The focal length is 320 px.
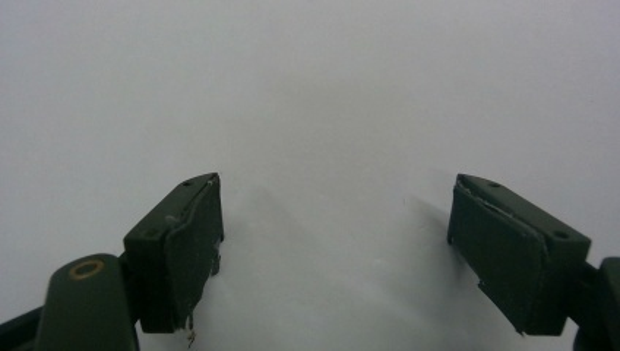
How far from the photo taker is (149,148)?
0.425 feet

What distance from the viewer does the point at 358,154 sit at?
0.433ft

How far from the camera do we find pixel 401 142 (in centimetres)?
13.6

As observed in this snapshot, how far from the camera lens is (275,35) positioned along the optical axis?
16.5cm

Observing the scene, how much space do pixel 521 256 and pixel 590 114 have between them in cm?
12.8

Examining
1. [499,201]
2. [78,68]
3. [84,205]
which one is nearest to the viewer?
[499,201]

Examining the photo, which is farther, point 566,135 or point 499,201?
point 566,135

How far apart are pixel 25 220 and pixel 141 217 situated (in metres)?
0.040

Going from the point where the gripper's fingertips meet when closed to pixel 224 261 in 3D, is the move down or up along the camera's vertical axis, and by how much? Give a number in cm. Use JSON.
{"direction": "down", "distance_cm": 2.3}

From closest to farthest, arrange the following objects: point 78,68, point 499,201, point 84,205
point 499,201 < point 84,205 < point 78,68

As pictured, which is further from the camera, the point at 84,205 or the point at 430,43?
the point at 430,43

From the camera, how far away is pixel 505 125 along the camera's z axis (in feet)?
0.470

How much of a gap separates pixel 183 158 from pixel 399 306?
98 millimetres

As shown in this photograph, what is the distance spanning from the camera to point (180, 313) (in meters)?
0.066

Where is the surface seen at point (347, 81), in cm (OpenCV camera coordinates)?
(1.8, -4.5, 15.1)

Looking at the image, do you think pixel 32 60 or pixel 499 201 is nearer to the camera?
pixel 499 201

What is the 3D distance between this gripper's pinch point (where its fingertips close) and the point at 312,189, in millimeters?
14

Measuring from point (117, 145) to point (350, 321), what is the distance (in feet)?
0.368

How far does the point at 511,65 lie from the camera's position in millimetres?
162

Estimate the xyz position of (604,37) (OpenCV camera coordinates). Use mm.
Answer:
(162, -76, 174)

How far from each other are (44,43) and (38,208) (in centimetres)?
9.4

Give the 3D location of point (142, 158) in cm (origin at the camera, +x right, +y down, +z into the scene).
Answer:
(-6.7, -0.7, 12.7)

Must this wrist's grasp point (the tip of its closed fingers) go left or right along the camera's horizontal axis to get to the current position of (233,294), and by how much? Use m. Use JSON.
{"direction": "left", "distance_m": 0.034}

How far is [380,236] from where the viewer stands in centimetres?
11.6

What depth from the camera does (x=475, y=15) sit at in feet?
0.589

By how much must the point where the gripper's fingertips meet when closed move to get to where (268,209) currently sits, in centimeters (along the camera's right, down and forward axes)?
(-2.4, 0.6, 0.6)

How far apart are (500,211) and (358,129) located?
0.073 m
